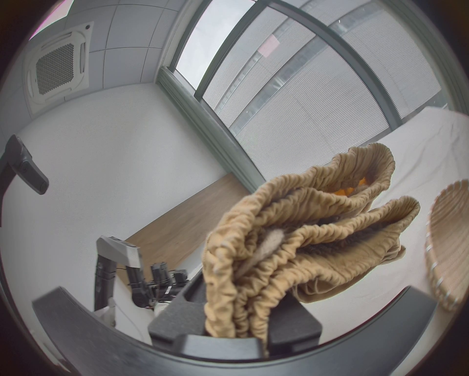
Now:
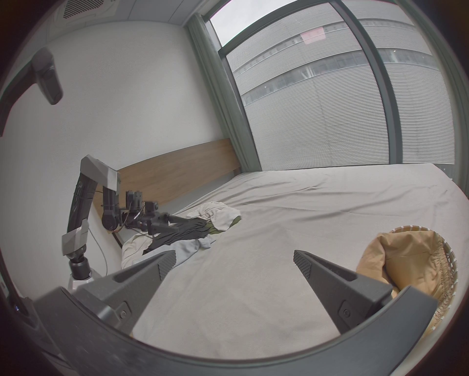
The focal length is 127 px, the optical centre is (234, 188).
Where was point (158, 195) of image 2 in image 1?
[179, 250]
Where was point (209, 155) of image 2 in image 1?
[218, 195]
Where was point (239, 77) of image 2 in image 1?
[221, 113]
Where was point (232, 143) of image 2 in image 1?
[236, 176]
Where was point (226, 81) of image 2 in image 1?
[210, 120]
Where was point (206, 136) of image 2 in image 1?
[210, 178]
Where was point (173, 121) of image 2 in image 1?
[174, 173]
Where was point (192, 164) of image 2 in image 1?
[204, 209]
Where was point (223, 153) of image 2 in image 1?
[231, 188]
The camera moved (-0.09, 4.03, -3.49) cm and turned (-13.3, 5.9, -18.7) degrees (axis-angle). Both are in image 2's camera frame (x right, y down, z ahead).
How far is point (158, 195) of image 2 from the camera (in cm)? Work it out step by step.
In image 1: (179, 250)
Lens distortion: too large to triangulate
Depth by eye ≈ 94.0 cm
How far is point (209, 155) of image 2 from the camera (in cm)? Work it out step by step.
In image 1: (218, 195)
Lens distortion: small
With the camera's turn undone = (218, 195) rotated by (13.3, -5.9, 18.7) degrees = (208, 158)
Parallax in y = 158 - 155 = 3 px, too small to triangulate
Depth by eye ≈ 129.2 cm
